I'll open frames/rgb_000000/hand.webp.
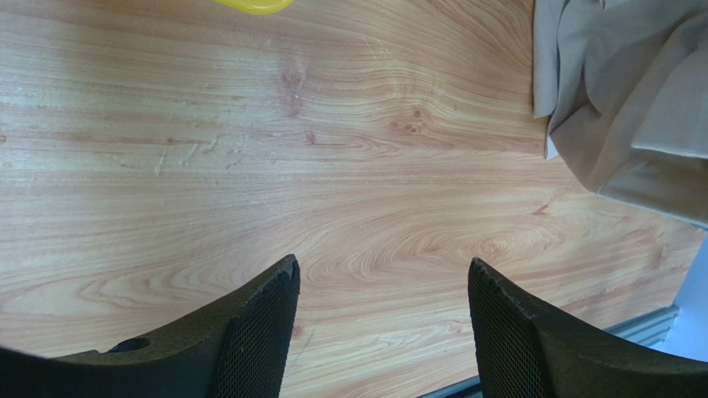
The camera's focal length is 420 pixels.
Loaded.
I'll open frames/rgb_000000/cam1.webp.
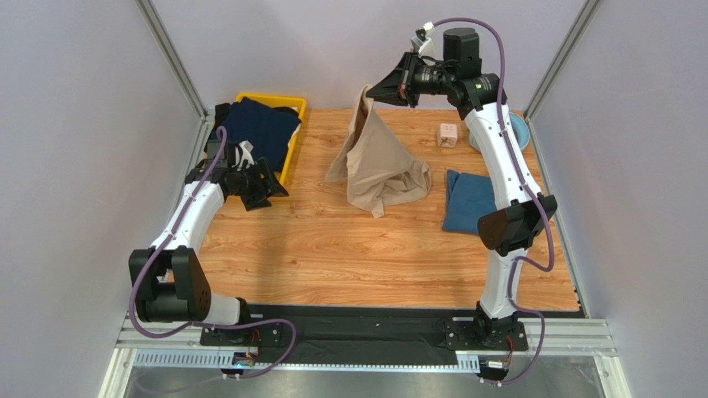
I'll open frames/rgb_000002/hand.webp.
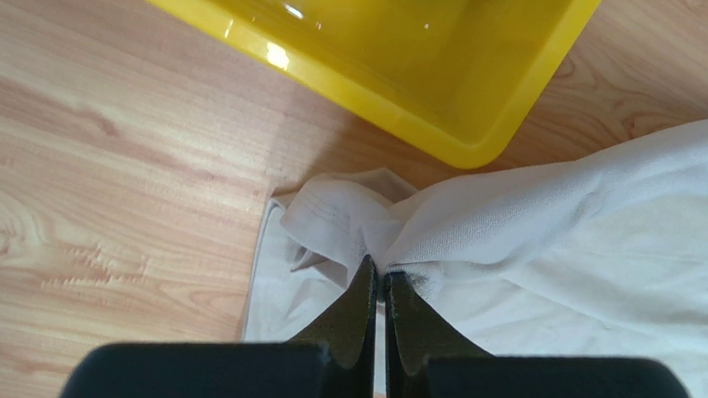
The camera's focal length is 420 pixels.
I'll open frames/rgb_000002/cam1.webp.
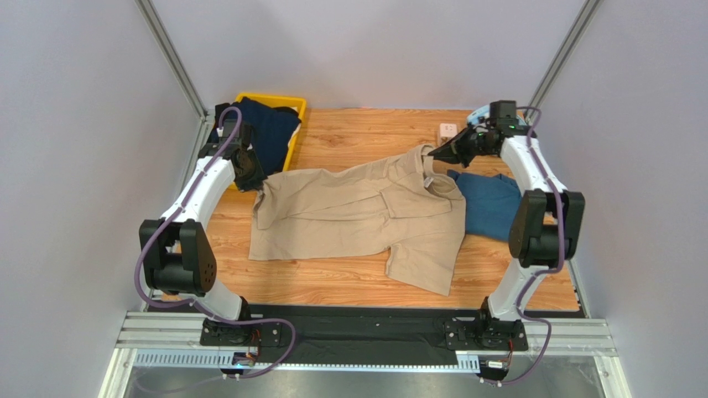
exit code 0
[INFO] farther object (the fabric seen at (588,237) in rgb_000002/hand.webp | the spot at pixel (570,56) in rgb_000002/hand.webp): The fabric seen at (588,237) in rgb_000002/hand.webp
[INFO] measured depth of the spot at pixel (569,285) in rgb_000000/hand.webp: 49.4 centimetres
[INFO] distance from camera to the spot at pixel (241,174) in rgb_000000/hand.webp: 24.5 centimetres
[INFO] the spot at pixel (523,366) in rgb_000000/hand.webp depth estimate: 8.5 centimetres
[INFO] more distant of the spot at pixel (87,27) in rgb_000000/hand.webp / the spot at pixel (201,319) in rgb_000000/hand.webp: The spot at pixel (87,27) in rgb_000000/hand.webp
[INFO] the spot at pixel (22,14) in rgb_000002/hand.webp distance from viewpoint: 21.8 centimetres
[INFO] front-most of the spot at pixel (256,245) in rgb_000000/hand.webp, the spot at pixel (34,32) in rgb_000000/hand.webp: The spot at pixel (34,32) in rgb_000000/hand.webp
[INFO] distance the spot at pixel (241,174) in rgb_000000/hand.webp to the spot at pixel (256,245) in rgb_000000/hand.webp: 4.8 centimetres
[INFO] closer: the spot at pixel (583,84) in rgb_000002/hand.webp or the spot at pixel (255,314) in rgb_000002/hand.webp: The spot at pixel (583,84) in rgb_000002/hand.webp
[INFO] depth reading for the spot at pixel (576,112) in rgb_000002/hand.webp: 24.7 centimetres
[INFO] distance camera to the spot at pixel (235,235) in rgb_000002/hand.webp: 26.6 centimetres
